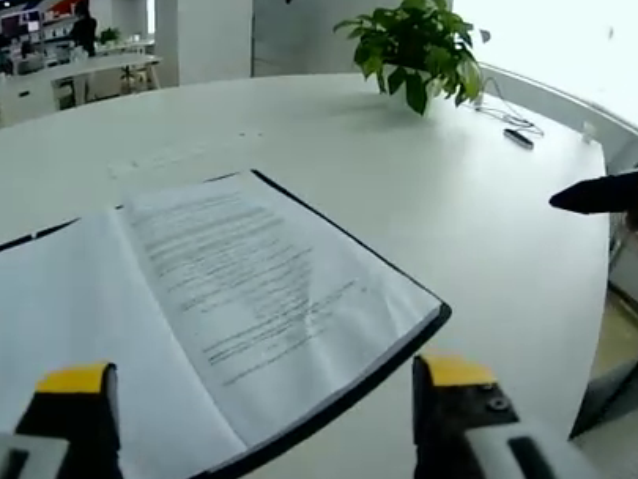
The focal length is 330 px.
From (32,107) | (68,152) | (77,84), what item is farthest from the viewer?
(77,84)

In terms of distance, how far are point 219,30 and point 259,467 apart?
2.992 m

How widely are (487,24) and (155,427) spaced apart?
2.632 meters

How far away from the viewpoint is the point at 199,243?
0.288 m

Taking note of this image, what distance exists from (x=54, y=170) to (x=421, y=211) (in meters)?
0.552

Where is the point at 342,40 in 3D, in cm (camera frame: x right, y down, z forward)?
(26.9, -174.3, 255.9)

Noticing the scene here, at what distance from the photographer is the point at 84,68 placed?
1.678m

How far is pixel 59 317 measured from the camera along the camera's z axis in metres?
0.198

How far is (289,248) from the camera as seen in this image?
29.5 cm

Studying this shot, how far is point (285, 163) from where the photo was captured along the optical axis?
0.479 metres

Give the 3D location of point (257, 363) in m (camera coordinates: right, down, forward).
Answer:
(-0.037, 0.080, 0.201)

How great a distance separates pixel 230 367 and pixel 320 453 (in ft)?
0.258

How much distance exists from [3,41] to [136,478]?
17.333 ft

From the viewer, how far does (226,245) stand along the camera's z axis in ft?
0.952

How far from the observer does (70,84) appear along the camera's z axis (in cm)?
306.8

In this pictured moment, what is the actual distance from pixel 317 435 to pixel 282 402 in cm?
3.1

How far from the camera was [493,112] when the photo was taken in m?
1.114

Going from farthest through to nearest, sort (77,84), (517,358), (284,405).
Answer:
(77,84) > (517,358) > (284,405)

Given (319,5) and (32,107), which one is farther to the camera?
(319,5)

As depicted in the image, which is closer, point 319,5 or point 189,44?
point 189,44

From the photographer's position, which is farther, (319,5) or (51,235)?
(319,5)

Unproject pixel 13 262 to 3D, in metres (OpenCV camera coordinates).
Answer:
(-0.307, 0.032, 0.231)

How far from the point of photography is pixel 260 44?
3.223 meters
